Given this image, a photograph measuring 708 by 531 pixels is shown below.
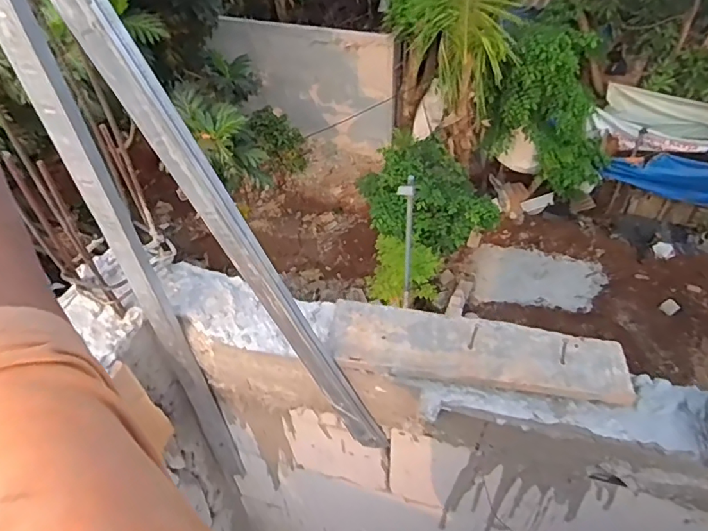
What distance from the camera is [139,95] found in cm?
32.6

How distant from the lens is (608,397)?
507mm

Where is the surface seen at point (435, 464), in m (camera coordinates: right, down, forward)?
(0.111, 0.273, 0.686)

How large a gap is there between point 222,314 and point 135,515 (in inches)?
17.80

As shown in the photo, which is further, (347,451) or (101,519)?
(347,451)

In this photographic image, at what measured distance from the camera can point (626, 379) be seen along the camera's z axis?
51.1cm

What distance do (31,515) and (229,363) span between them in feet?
1.627

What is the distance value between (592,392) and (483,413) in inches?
4.35

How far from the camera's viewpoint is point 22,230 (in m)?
0.217

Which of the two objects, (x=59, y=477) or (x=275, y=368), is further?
(x=275, y=368)

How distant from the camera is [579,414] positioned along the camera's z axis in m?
0.511

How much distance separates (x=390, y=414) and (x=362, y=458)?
158mm

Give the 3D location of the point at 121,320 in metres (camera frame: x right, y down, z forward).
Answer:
(-0.280, 0.067, 0.603)

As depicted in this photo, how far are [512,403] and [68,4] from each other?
50.4 centimetres

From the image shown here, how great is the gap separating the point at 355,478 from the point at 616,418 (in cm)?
41.3

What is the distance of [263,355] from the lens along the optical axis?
585 mm

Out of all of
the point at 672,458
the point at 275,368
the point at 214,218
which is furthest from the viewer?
the point at 275,368

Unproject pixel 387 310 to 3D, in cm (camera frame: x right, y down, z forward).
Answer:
(3.9, 5.2, 58.9)

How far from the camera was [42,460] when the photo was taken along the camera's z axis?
0.153 meters

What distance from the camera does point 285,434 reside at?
754mm

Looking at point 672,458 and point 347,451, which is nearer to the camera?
point 672,458

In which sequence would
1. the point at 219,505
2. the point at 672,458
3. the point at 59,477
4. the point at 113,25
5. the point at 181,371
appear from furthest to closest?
the point at 219,505 > the point at 181,371 > the point at 672,458 > the point at 113,25 > the point at 59,477

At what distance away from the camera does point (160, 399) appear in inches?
27.15
